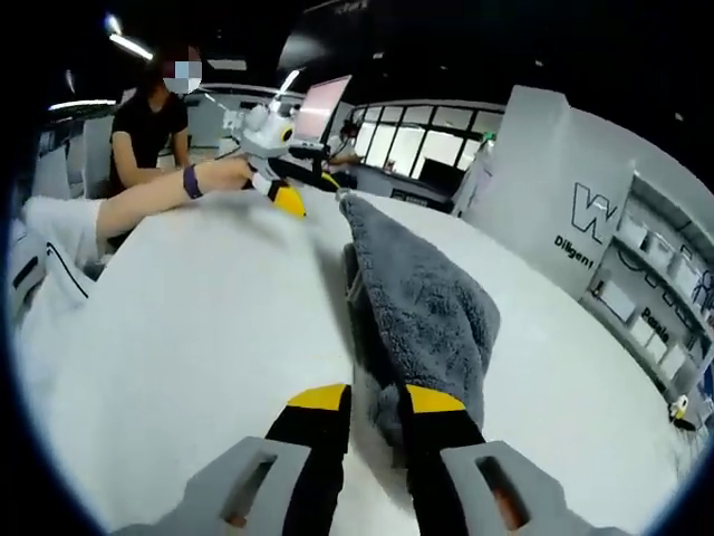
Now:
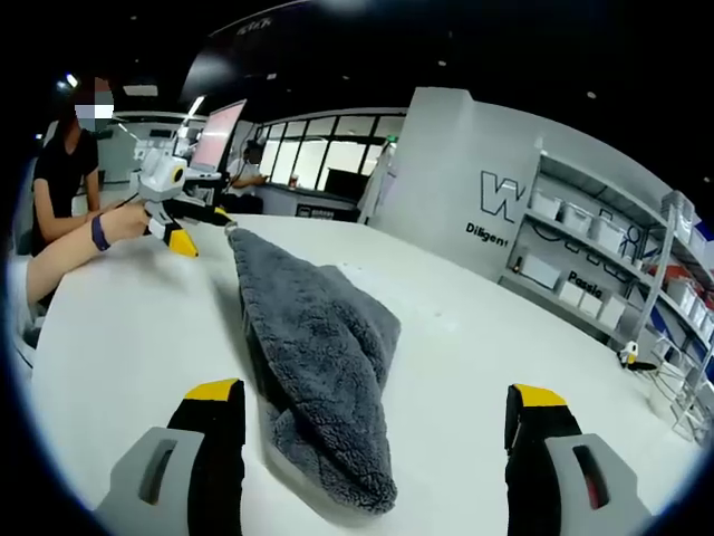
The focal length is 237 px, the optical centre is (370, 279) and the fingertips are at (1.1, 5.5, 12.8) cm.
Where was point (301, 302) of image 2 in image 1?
[421, 277]
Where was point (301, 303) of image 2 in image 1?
[421, 278]
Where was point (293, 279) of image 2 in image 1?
[412, 254]
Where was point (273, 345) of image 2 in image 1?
[391, 315]
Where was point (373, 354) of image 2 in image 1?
[482, 344]
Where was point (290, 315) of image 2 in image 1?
[409, 288]
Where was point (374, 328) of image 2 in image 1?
[486, 318]
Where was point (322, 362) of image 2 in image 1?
[438, 341]
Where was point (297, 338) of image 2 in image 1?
[416, 312]
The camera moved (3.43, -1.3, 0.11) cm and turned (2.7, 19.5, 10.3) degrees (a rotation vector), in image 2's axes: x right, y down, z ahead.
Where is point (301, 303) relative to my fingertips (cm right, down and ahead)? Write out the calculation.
In image 1: (421, 278)
Lens distortion: too large to triangulate
Estimated depth ≈ 19.3 cm
Right of the camera ≈ -5.8 cm
Down from the camera ≈ 2.0 cm
Offset = (right, down, depth) - fingertips = (-5.8, 2.0, 19.3) - (1.1, 5.5, 12.8) = (-6.9, -3.5, 6.5) cm
Between the fingers? no
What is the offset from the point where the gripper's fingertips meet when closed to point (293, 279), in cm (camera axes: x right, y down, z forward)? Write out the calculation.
In image 1: (412, 254)
Lens distortion: too large to triangulate
Estimated depth ≈ 21.6 cm
Right of the camera ≈ -7.2 cm
Down from the camera ≈ 0.1 cm
Offset = (right, down, depth) - fingertips = (-7.2, 0.1, 21.6) - (1.1, 5.5, 12.8) = (-8.3, -5.4, 8.8) cm
Between the fingers? no
